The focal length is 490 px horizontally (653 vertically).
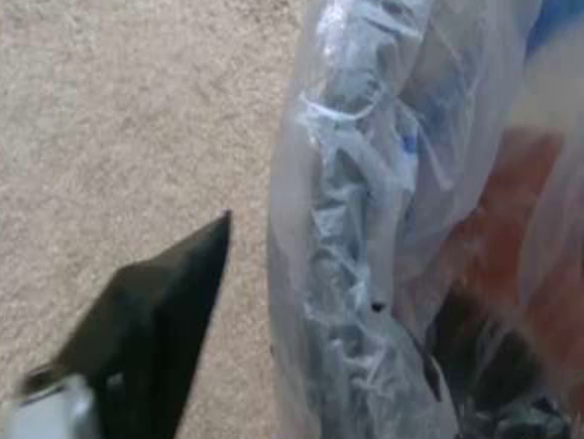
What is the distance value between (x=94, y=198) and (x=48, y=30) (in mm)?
109

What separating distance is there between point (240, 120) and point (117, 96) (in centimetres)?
8.7

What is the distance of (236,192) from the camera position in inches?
14.43

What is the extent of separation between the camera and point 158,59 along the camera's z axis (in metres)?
0.394

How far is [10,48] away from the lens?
388 millimetres

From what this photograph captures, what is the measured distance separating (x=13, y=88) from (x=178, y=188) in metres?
0.124

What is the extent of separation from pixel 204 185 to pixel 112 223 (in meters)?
0.062

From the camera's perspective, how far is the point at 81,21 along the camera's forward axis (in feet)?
1.311

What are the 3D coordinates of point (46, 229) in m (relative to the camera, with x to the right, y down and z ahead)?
(-0.155, 0.006, 0.347)

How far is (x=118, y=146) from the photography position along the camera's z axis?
0.369 meters

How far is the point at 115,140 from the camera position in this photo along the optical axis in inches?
14.58

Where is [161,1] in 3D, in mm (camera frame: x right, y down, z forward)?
(-98, -127, 412)

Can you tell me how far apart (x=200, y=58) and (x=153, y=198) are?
94 millimetres

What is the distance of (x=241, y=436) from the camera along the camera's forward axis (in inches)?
12.56

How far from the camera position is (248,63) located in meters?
0.401

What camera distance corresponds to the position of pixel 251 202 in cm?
36.6

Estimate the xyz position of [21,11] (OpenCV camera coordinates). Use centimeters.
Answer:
(-19.3, -11.3, 39.8)

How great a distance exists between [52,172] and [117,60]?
7.8 centimetres
